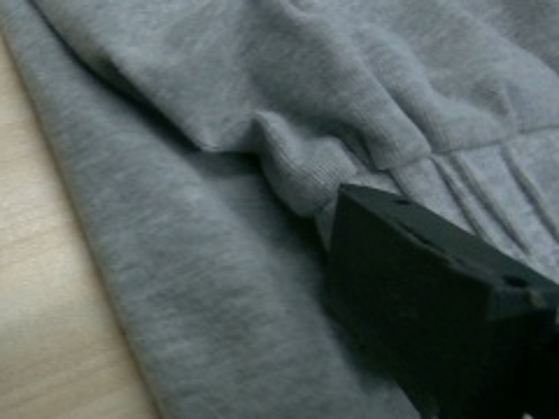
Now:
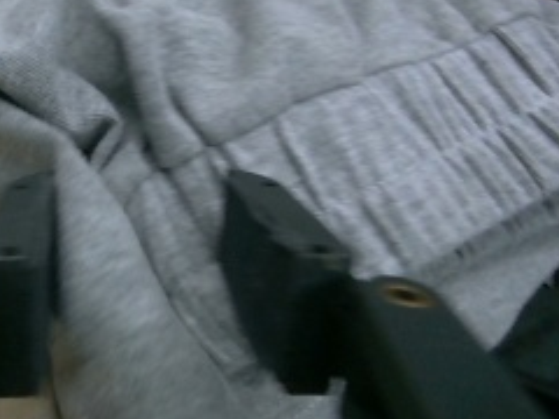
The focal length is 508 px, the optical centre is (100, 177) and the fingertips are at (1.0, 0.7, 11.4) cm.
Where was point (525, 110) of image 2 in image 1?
out of view
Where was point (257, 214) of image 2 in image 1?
[410, 236]
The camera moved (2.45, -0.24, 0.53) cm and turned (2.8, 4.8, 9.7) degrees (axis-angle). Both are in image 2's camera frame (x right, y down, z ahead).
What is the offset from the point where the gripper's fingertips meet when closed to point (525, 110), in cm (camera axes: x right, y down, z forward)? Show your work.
In image 1: out of view, so can't triangulate
Depth by eye ≈ 15.0 cm
Right of the camera ≈ 12.7 cm
Down from the camera ≈ -2.0 cm
Offset = (right, down, depth) - fingertips = (12.7, -2.0, 15.0) - (1.0, 0.7, 11.4) = (11.7, -2.7, 3.6) cm
Between the fingers? no
